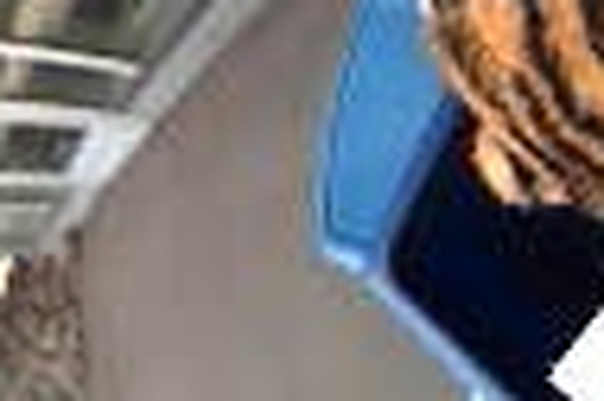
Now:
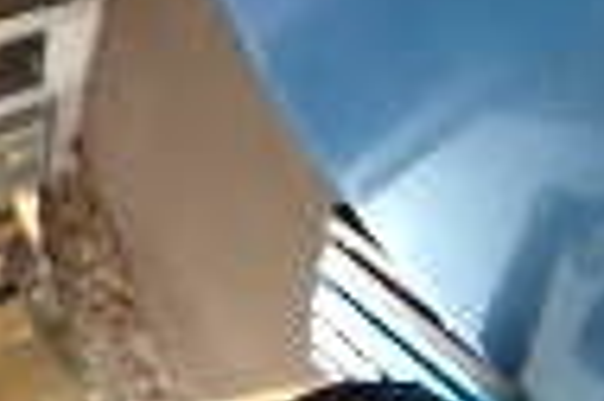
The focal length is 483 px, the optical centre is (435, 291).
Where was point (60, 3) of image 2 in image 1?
[109, 110]
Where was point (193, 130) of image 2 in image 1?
[206, 289]
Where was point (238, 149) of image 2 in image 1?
[248, 329]
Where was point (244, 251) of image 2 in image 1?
out of view
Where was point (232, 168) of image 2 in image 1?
[234, 343]
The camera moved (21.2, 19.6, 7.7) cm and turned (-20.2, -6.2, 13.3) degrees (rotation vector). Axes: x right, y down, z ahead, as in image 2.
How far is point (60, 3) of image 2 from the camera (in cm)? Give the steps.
In image 1: (109, 110)
Lens distortion: too large to triangulate
Estimated depth ≈ 180.7 cm
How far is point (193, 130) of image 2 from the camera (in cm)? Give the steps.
In image 1: (206, 289)
Lens distortion: too large to triangulate
Estimated depth ≈ 191.4 cm
